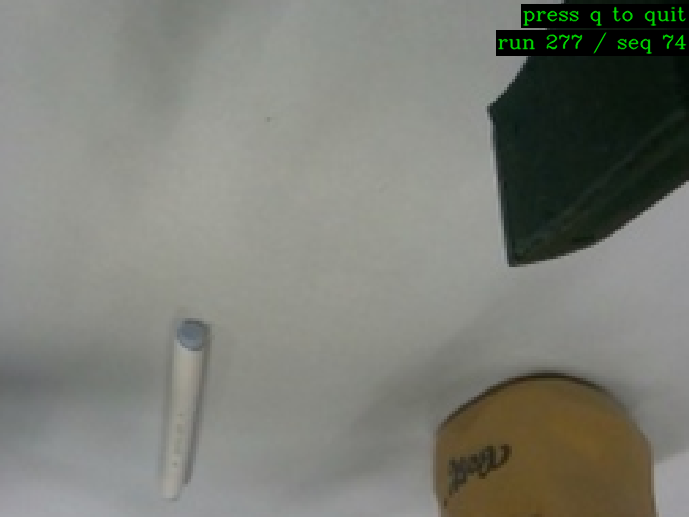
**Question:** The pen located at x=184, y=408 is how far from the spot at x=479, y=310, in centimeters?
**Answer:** 13.4

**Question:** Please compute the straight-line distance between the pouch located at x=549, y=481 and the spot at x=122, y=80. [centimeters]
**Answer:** 19.5

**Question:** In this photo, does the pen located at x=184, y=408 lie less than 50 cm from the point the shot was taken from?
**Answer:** yep

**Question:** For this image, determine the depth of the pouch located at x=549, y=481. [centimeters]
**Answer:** 22.3

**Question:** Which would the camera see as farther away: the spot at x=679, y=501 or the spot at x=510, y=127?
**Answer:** spot at x=679, y=501

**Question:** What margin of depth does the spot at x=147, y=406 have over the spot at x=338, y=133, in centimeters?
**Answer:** 10.3

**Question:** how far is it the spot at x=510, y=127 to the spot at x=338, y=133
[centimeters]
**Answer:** 10.8

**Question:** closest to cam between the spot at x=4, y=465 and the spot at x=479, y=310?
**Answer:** spot at x=479, y=310

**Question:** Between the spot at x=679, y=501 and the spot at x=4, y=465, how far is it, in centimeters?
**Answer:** 36.4

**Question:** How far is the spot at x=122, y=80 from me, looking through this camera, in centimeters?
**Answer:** 17.2

